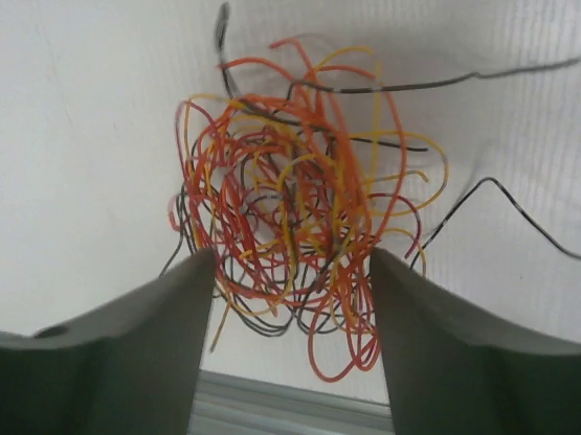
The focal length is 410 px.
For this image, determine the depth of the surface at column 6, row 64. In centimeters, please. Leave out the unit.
25.5
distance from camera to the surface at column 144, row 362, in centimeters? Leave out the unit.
8.3
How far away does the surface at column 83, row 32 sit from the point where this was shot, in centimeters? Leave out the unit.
22.5
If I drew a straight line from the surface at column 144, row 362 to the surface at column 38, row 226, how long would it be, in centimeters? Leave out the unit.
28.5
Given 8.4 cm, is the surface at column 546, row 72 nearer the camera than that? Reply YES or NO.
NO.
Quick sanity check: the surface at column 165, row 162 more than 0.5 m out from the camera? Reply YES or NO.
NO.
